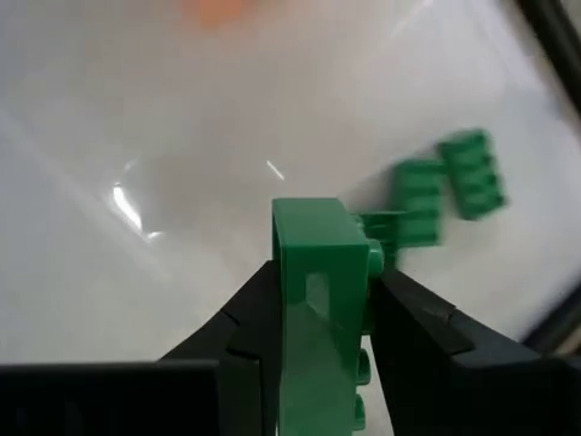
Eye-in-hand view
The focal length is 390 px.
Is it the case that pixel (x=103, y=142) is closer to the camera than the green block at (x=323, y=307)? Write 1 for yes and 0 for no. 0
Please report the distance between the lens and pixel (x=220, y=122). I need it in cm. Roughly 27.2 cm from the viewpoint.
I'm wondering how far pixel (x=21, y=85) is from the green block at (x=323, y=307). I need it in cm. Around 25.8 cm.
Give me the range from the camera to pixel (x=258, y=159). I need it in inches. Somewhere near 11.0 in.
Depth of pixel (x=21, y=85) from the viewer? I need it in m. I'd estimate 0.245 m.
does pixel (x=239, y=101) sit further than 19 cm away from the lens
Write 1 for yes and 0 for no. 1
